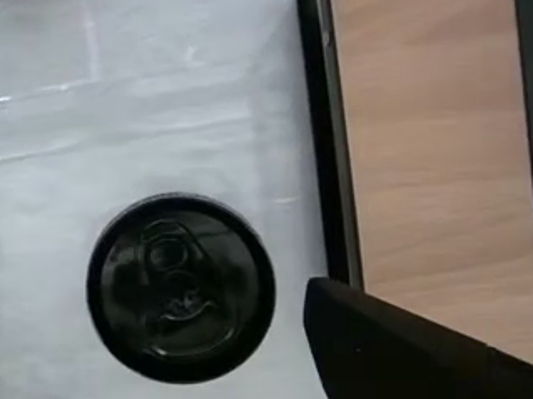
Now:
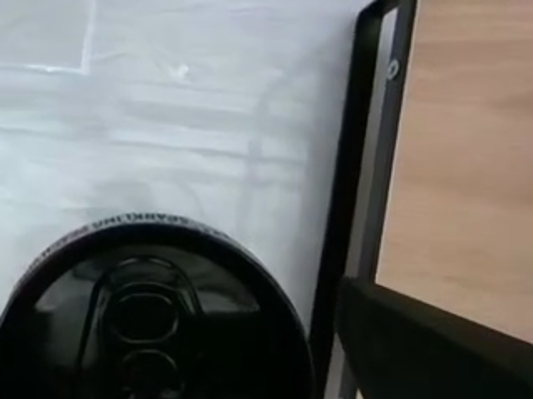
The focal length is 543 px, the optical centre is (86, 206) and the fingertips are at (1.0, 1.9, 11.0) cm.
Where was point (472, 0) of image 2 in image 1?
out of view
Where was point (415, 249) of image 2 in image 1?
[380, 168]
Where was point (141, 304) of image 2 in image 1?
[162, 246]
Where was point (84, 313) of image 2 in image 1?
[133, 262]
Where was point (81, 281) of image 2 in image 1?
[125, 248]
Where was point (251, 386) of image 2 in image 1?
[242, 280]
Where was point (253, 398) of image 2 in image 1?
[245, 286]
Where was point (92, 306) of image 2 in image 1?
[136, 257]
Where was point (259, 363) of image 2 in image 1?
[244, 265]
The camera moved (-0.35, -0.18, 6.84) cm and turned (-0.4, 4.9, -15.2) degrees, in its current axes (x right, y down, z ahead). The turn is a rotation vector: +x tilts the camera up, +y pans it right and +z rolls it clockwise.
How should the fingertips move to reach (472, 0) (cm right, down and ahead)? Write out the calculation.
In image 1: out of view, so can't triangulate
Depth by eye ≈ 19.2 cm
Right of the camera ≈ 13.8 cm
Down from the camera ≈ -7.4 cm
From the fingertips = (right, down, depth) − fingertips = (13.8, -7.4, 19.2) − (1.0, 1.9, 11.0) = (12.8, -9.3, 8.2) cm
If I closed now, would that point be between the fingertips? no
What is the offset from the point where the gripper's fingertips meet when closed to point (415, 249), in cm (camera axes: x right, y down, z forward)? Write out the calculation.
In image 1: (380, 168)
Lens distortion: small
With the camera's turn undone = (380, 168) rotated by (0.4, -4.9, 15.2) degrees = (323, 235)
Parallax in x = 323 − 415 = -92 px
Pixels from centre = 323 − 86 = 237 px
Depth = (focal length × move right − pixels from centre × move ahead) / parallax = (543 × (-0.35) − 237 × 6.84) / (-92) = (-190.05 − 1621.08) / (-92) = -1811.13 / (-92) = 19.7 cm
Right of the camera = (x − centre x) × depth / focal length = (415 − 86) × 19.7 / 543 = 11.9 cm
Down from the camera = (y − centre y) × depth / focal length = (249 − 206) × 19.7 / 543 = 1.6 cm
From the fingertips = (right, down, depth) − fingertips = (11.9, 1.6, 19.7) − (1.0, 1.9, 11.0) = (10.9, -0.3, 8.7) cm
If I closed now, would that point be between the fingertips? no
